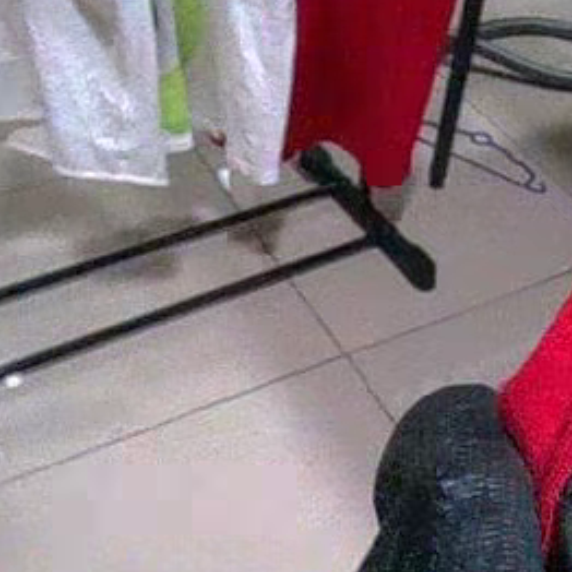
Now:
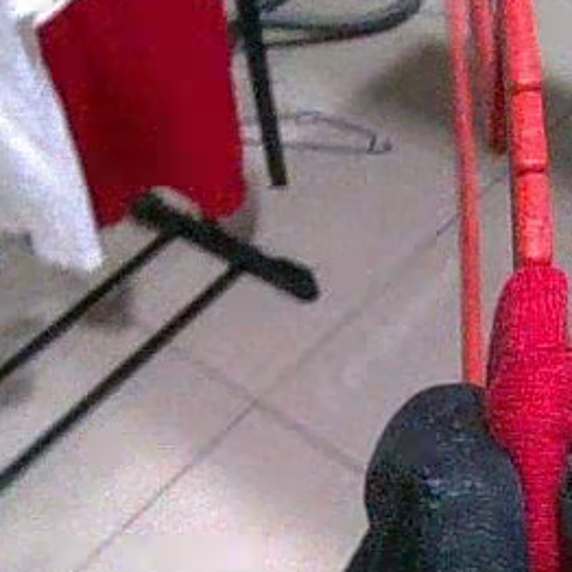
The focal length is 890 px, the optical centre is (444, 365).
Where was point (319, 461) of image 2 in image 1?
[378, 423]
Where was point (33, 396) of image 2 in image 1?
[166, 275]
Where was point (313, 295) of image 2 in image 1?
[427, 287]
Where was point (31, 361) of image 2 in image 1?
[176, 246]
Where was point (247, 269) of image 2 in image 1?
[380, 244]
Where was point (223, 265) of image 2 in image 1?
[360, 233]
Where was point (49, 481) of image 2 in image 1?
[147, 350]
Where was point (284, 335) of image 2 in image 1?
[390, 310]
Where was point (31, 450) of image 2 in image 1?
[143, 319]
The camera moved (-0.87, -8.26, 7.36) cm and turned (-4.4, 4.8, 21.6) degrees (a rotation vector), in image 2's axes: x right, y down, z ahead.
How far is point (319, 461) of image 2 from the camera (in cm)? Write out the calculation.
Same point in image 1: (378, 423)
Lens distortion: small
Without the rotation = (378, 423) rotated by (4.4, -4.8, -21.6) degrees = (318, 391)
Parallax in y = 391 - 461 = -70 px
Pixels from centre = 391 - 365 = 26 px
Depth = (focal length * move down - pixels from centre * move ahead) / parallax = (890 * (-8.26) - 26 * 7.36) / (-70) = (-7351.4 - 191.36) / (-70) = -7542.76 / (-70) = 107.8 cm
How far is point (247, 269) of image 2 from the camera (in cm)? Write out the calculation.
Same point in image 1: (380, 244)
Lens distortion: small
Without the rotation = (380, 244) rotated by (4.4, -4.8, -21.6) degrees = (251, 220)
Parallax in y = 220 - 269 = -49 px
Pixels from centre = 220 - 365 = -145 px
Depth = (focal length * move down - pixels from centre * move ahead) / parallax = (890 * (-8.26) - (-145) * 7.36) / (-49) = (-7351.4 - (-1067.2)) / (-49) = -6284.2 / (-49) = 128.2 cm
